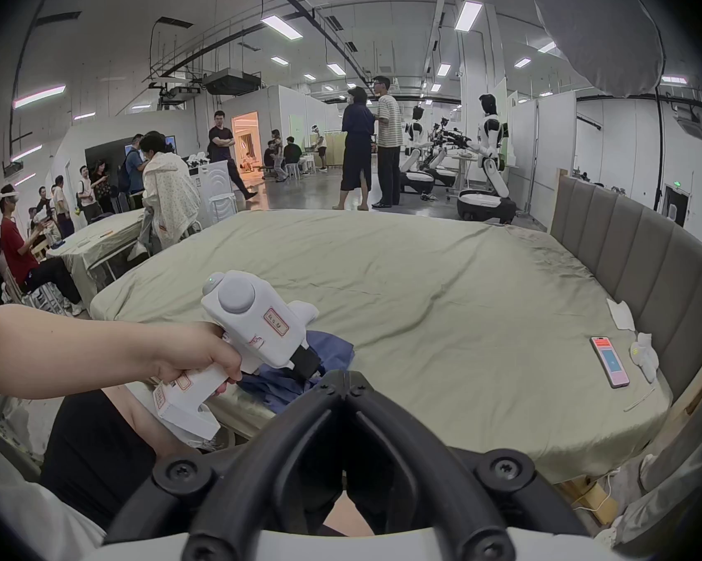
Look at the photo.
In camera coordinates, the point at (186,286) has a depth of 0.65 m.
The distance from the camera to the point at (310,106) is 6.59 m.
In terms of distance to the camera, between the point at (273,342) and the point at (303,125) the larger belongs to the point at (303,125).
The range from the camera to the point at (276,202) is 3.83 m.
